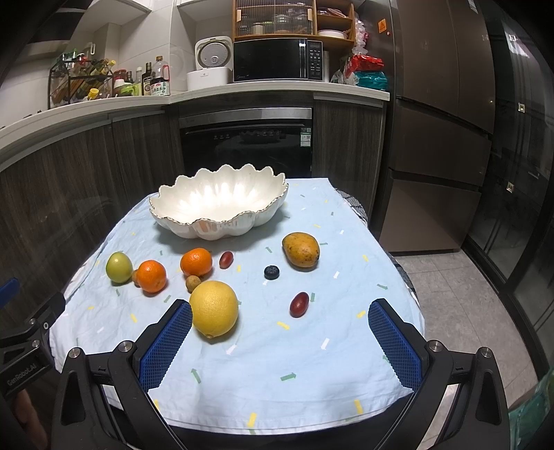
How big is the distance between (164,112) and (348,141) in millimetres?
819

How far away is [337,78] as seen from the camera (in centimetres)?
92.9

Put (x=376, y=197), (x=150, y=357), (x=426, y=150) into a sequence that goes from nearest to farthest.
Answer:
(x=150, y=357), (x=426, y=150), (x=376, y=197)

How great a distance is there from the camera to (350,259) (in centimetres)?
31.2

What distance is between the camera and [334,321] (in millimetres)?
223

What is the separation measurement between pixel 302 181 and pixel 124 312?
1.741ft

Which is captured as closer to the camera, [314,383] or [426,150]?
[314,383]

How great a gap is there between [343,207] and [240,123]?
2.050ft

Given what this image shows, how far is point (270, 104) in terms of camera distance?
753 mm

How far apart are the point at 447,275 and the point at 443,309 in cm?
27.8

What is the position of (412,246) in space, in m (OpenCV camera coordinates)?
(0.731, 0.046, 1.019)

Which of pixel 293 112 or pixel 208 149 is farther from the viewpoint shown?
pixel 208 149

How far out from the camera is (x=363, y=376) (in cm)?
16.2

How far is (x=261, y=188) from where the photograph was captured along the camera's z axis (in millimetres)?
491

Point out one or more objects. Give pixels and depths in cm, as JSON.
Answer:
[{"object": "white bowl", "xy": [222, 204], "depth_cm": 47.9}, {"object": "blue cloth", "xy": [312, 346], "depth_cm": 19.7}]

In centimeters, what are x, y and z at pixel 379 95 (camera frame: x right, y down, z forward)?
(41.8, -60.3, 68.2)

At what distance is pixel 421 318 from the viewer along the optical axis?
20.7 centimetres

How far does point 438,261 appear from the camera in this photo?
1.015m
